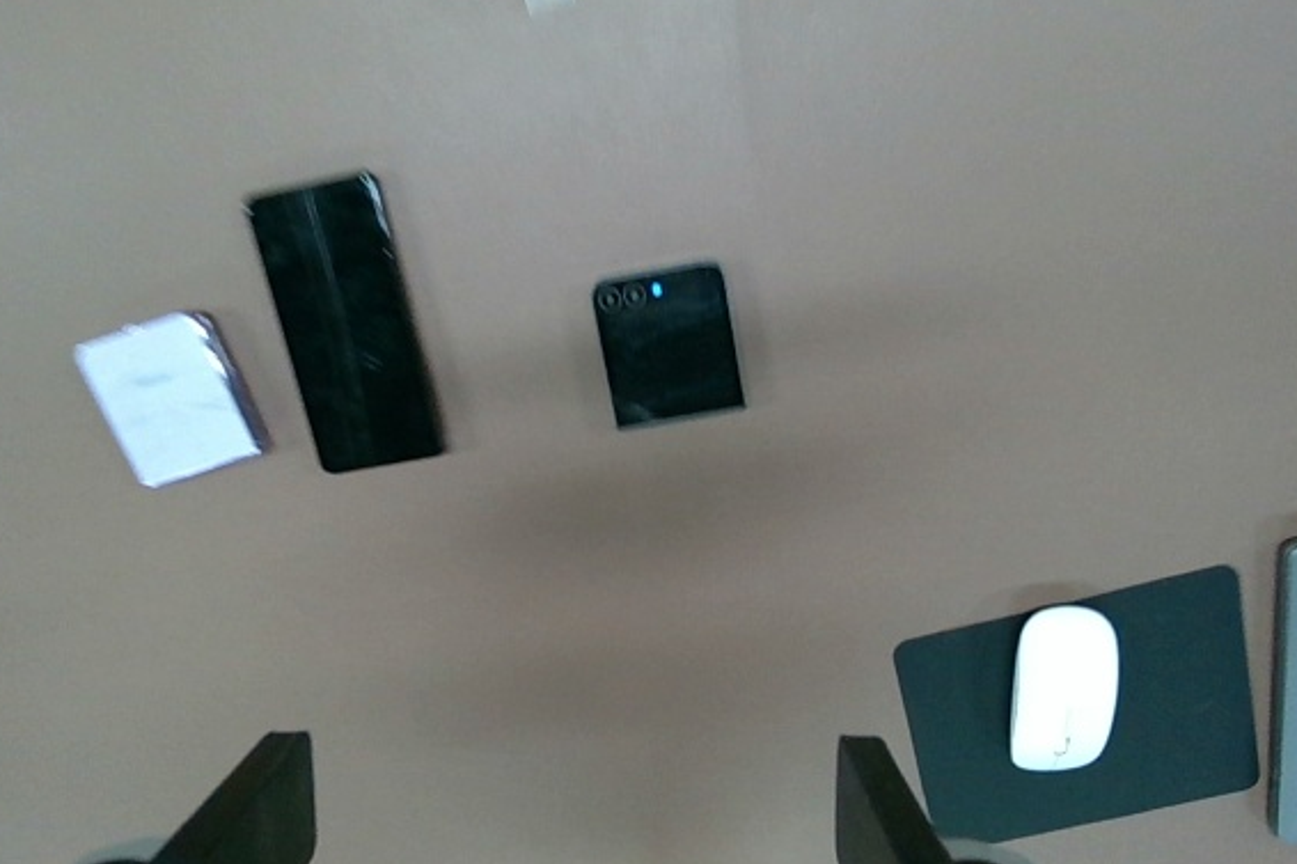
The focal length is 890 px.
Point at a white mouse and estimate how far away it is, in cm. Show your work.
Pixel: (1066, 679)
Edges: (1013, 688), (1117, 688)
Size in pixels = 1117 - 1013 = 104 px
Actual size: about 5.9 cm
Distance from the camera = focal length * actual size / size in pixels = 890 * 5.9 / 104 = 50.5 cm
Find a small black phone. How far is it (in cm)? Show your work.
Pixel: (328, 244)
Edges: (310, 184), (382, 464)
Size in pixels = sqrt((382 - 310)^2 + (464 - 184)^2) = 289 px
Actual size: about 15.4 cm
Distance from the camera = focal length * actual size / size in pixels = 890 * 15.4 / 289 = 47.4 cm
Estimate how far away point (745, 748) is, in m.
0.56
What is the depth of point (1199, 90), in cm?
44.2
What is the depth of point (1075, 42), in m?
0.44
